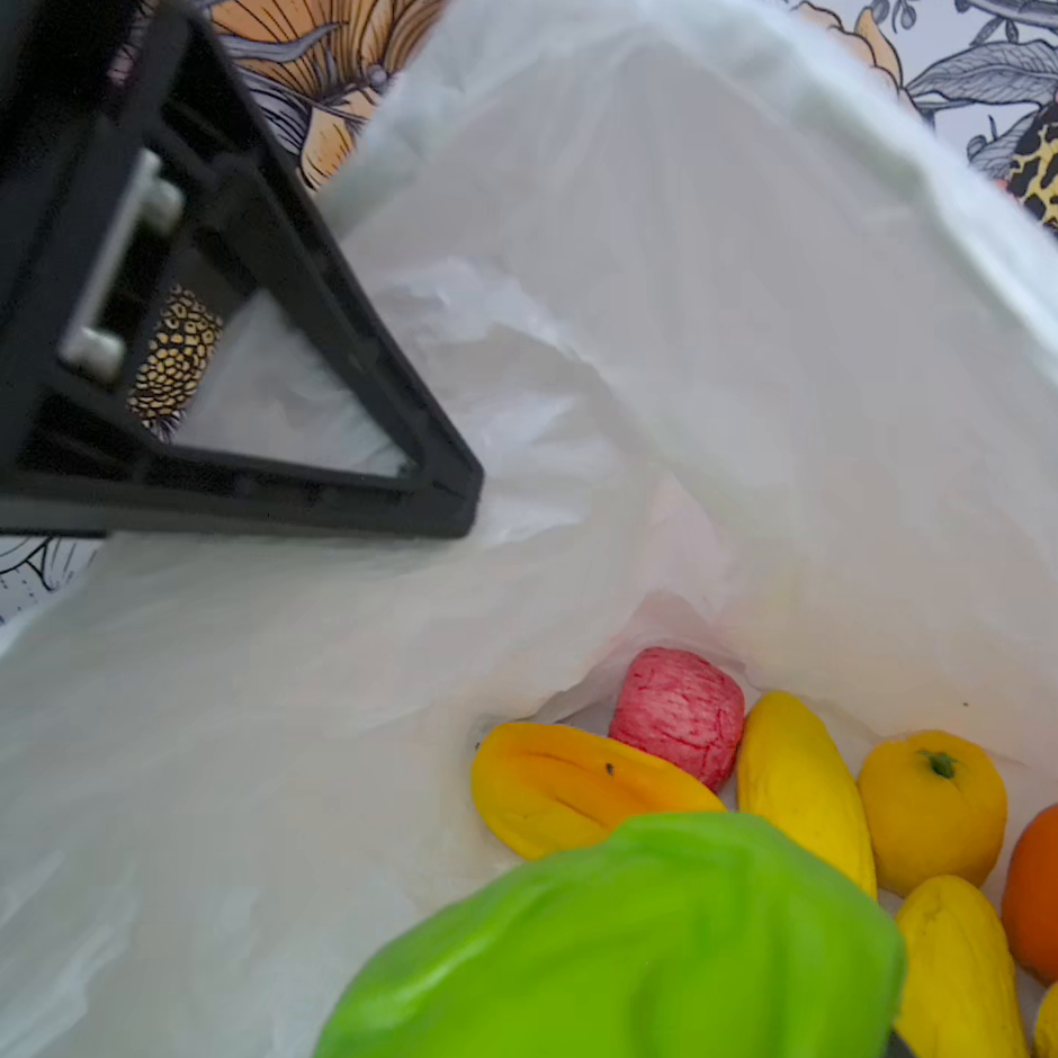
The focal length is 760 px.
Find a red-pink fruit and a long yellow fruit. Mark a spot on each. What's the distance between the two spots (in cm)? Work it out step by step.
Red-pink fruit: pixel (680, 704), depth ≈ 33.8 cm
Long yellow fruit: pixel (792, 773), depth ≈ 30.9 cm
Difference in the image plane ≈ 5.0 cm
Depth difference = 33.8 - 30.9 = 2.9 cm
Total distance = √(difference in the image plane² + depth difference²) = √(5.0² + 2.9²) = 5.8 cm
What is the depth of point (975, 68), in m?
0.504
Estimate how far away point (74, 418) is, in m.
0.095
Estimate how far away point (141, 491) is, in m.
0.102
